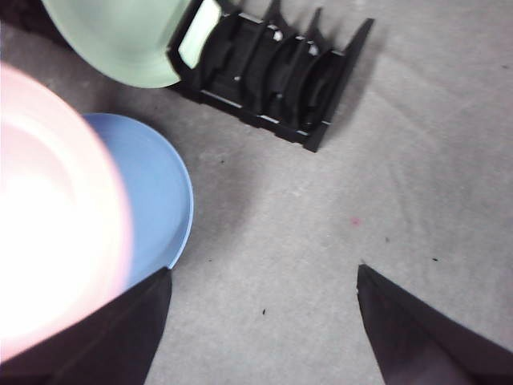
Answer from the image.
the blue plate at (x=154, y=172) left-right offset from the jaws: 11.6 cm to the left
pre-approach gripper alignment for the black rack at (x=276, y=78): 1.5 cm to the right, 4.4 cm up
fingertips to the pink plate at (x=66, y=226): 17.9 cm
